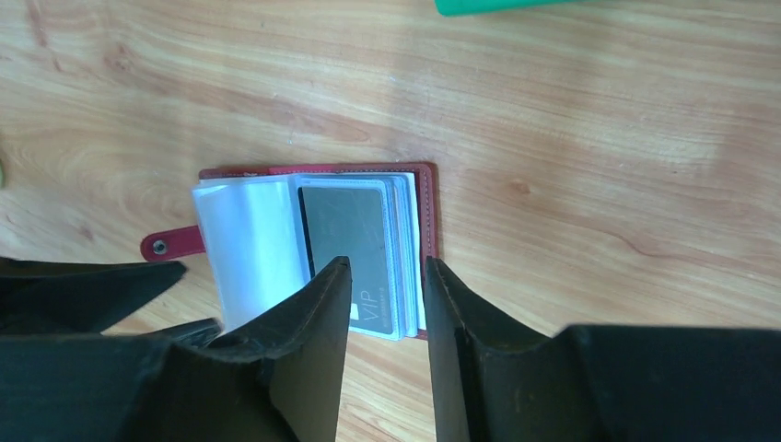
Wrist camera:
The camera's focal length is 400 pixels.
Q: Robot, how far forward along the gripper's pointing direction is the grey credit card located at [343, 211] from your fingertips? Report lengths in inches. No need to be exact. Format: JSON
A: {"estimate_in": 2}
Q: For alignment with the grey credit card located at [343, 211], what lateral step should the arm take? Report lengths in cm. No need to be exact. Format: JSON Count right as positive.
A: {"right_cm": -2}
